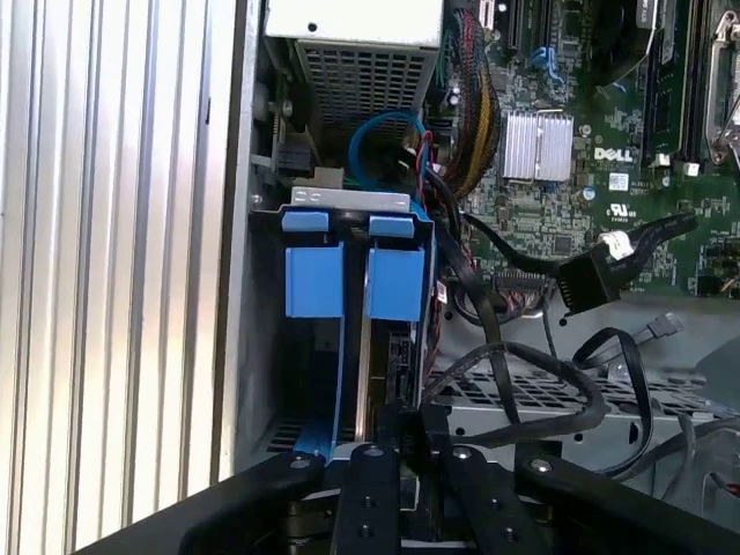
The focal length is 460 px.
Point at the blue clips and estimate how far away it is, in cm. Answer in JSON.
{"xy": [398, 285], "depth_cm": 17.1}
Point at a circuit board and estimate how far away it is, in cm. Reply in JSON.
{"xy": [544, 214], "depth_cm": 30.6}
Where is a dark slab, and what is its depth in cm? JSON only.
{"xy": [383, 352], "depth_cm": 17.7}
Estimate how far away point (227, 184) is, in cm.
15.8
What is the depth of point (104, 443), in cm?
32.7
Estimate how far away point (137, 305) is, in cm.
32.6
